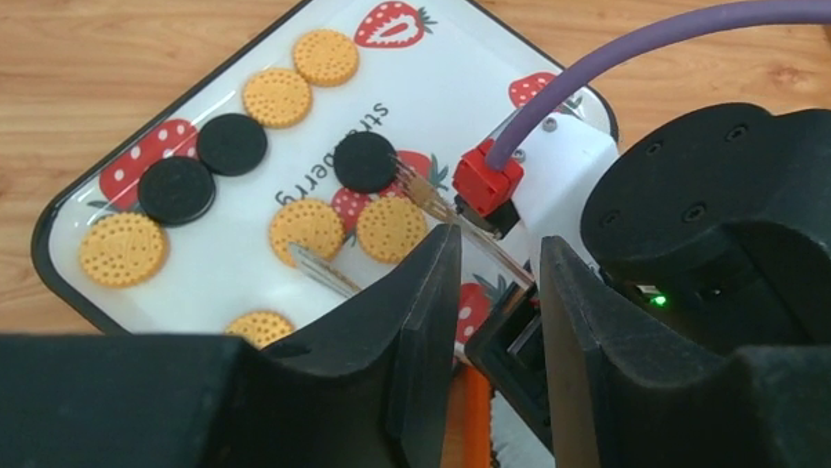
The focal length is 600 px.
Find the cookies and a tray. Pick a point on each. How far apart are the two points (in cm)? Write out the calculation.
Cookies: at (276, 97), depth ≈ 43.4 cm
Tray: at (457, 54), depth ≈ 49.3 cm
Gap in the image plane ≈ 13.5 cm
Depth gap = 49.3 - 43.4 = 5.9 cm
Total distance = sqrt(gap in the image plane^2 + depth gap^2) = sqrt(13.5^2 + 5.9^2) = 14.7 cm
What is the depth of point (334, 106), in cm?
45.0
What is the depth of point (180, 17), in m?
0.452
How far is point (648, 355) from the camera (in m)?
0.074
